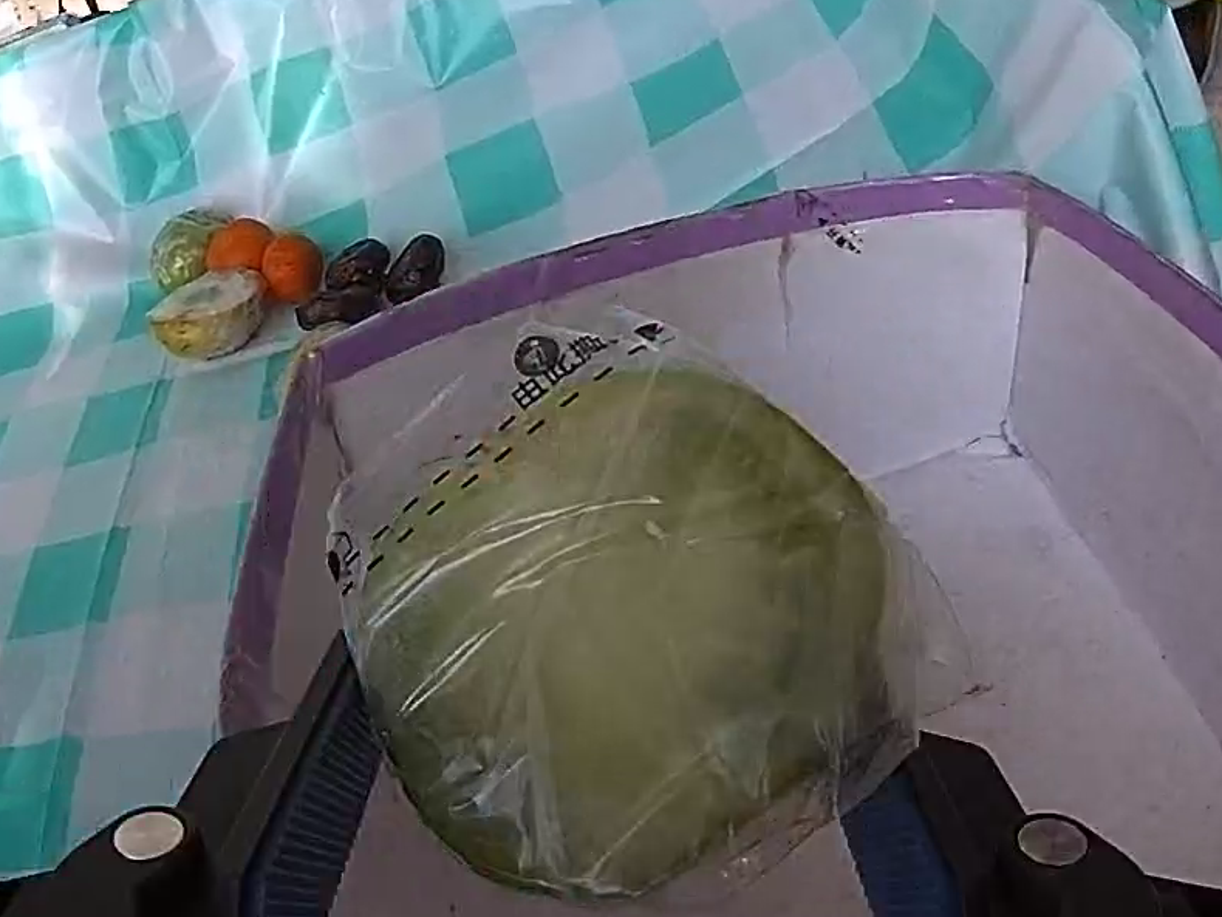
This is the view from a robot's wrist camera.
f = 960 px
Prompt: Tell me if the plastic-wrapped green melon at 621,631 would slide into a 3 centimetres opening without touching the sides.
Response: no

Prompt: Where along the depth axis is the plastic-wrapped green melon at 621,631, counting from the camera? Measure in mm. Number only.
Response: 94

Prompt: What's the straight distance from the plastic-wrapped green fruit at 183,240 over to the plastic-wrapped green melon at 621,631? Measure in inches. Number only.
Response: 20.3

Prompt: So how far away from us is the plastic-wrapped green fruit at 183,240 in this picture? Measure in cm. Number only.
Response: 52.6

